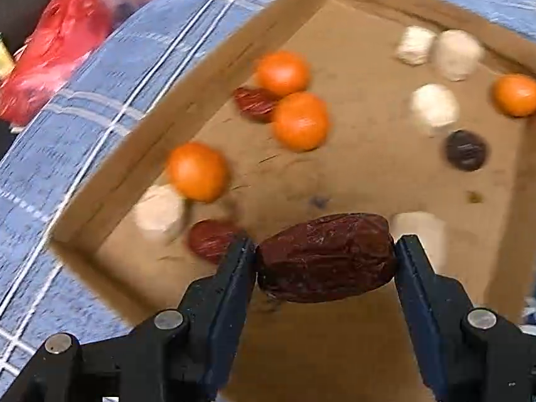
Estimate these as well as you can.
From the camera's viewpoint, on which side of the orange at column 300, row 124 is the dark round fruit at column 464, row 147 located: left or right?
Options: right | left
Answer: right
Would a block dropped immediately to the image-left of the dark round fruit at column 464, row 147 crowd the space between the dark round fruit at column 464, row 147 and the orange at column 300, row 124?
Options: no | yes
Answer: yes
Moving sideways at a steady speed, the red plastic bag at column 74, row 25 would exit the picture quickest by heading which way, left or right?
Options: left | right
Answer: left
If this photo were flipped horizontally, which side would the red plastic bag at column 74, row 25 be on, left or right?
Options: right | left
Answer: right
